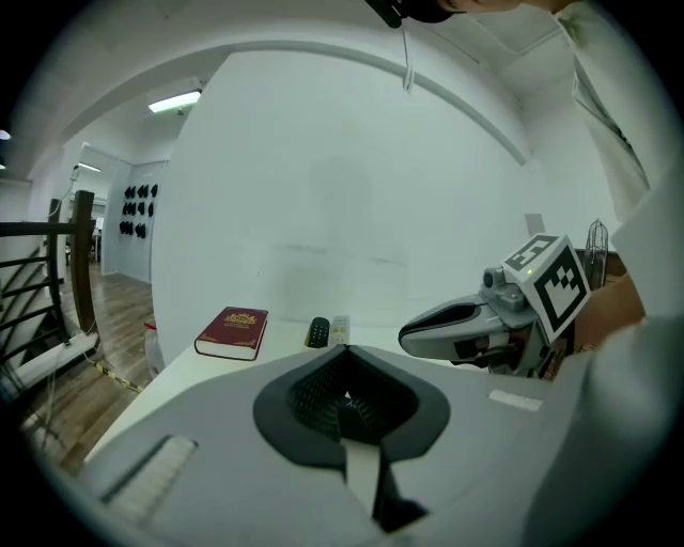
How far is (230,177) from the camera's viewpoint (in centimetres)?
47.1

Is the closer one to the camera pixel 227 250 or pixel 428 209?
pixel 227 250

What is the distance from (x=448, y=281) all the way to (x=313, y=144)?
2.744 feet

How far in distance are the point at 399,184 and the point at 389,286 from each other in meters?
0.424

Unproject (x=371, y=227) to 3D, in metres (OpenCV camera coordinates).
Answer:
(0.106, -0.164, 0.593)

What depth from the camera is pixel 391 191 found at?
1.942ft

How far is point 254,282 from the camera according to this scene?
0.537 meters

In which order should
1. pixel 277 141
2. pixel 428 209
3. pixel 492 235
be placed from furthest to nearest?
pixel 492 235 > pixel 428 209 > pixel 277 141

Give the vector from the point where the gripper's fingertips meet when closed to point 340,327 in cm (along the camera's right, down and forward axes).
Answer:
(-1.5, 8.6, 27.0)

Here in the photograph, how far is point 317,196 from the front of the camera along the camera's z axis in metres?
0.542

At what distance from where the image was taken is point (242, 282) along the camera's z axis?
0.527m

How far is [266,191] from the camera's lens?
506 mm

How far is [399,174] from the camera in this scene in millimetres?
589

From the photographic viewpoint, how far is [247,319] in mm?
436

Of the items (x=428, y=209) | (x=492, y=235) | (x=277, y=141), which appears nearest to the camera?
(x=277, y=141)

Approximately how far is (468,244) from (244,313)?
1.035 meters

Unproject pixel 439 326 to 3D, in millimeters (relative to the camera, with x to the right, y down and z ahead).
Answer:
(98, 57, 146)

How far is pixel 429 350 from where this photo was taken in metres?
0.144

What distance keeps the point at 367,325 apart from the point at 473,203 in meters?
0.840

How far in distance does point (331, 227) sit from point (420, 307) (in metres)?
0.521

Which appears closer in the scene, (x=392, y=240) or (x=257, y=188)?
(x=257, y=188)

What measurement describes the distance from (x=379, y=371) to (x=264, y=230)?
57.2 cm

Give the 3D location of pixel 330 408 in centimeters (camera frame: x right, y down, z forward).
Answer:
(-0.7, 8.2, 7.8)

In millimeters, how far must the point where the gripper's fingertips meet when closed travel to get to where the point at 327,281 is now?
481

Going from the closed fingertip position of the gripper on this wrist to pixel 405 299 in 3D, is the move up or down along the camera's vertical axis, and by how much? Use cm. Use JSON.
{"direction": "down", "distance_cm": 7.3}

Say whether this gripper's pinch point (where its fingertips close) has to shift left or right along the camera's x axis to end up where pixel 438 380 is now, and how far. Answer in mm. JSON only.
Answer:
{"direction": "right", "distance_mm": 32}

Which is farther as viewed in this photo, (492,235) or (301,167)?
(492,235)
